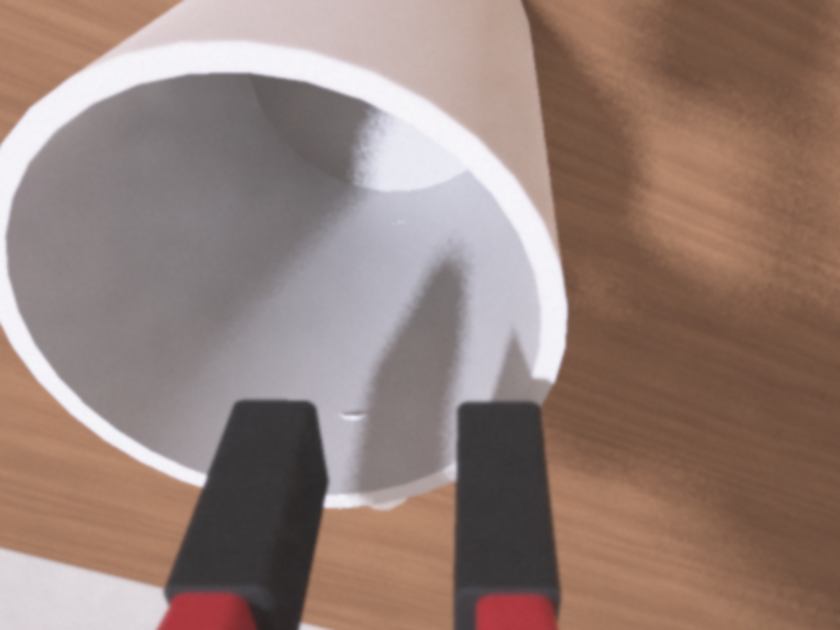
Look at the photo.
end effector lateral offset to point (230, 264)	left 0.04 m
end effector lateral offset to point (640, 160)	right 0.06 m
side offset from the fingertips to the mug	left 0.03 m
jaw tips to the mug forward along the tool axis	0.08 m
